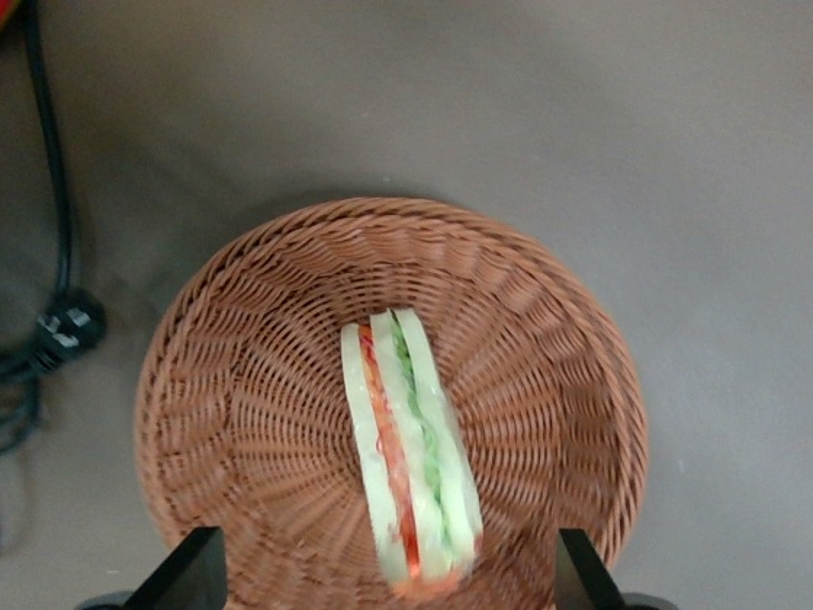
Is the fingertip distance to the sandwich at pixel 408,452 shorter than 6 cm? no
